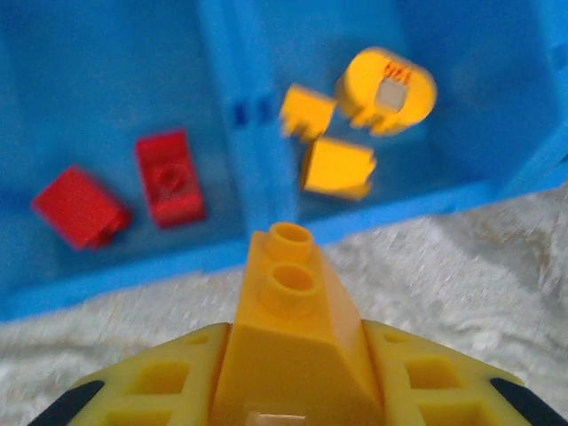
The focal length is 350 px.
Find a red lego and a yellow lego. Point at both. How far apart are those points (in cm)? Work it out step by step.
Red lego: pixel (174, 197), depth ≈ 22.1 cm
Yellow lego: pixel (306, 111), depth ≈ 22.1 cm
Difference in the image plane ≈ 10.0 cm
Depth difference = 22.1 − 22.1 = 0.0 cm
Straight-line distance = √(difference in the image plane² + depth difference²) = √(10.0² + 0.0²) = 10.0 cm
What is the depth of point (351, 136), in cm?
25.8
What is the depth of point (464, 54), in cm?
20.8
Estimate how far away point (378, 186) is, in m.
0.260
